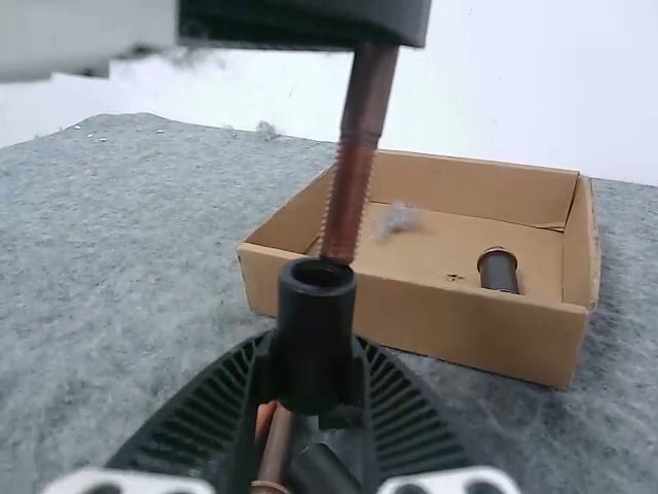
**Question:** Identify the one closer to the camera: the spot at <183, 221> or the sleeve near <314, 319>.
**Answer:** the sleeve near <314, 319>

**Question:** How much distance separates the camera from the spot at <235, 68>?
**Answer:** around 20 inches

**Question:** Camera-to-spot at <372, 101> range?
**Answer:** around 4 inches

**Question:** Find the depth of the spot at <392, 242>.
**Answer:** around 12 inches

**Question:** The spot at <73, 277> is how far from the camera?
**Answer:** around 11 inches

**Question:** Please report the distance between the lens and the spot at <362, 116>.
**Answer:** around 4 inches

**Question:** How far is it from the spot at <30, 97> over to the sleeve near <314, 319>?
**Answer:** around 33 inches

